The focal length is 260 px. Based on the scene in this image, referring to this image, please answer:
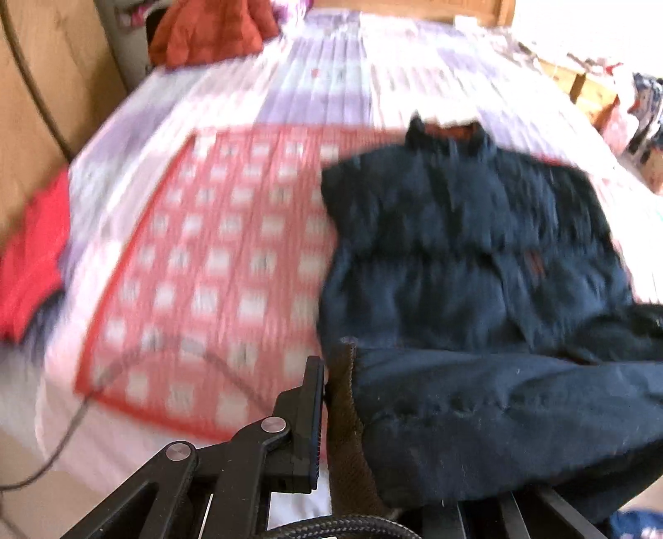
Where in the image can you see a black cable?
[75, 419]

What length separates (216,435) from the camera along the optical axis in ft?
0.90

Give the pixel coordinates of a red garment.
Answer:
[33,257]

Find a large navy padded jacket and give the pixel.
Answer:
[477, 265]

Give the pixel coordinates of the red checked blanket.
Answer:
[216, 265]
